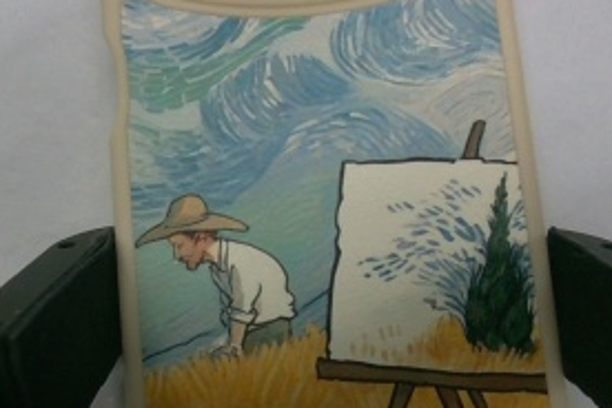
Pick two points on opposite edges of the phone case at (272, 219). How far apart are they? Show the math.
Physical size ≈ 7.2 cm
Opposite edges: (118, 229), (537, 204)
Apparent size = √((537 − 118)² + (229 − 204)²) = 420 px
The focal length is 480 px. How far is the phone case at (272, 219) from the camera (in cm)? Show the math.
Depth = focal length × physical size / apparent size = 480 × 7.2 / 420 = 8.2 cm
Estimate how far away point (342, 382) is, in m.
0.076
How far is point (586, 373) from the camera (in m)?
0.076
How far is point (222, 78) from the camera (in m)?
0.082
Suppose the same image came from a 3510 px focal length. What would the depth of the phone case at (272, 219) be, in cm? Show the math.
Depth = focal length × physical size / apparent size = 3510 × 7.2 / 420 = 60.2 cm
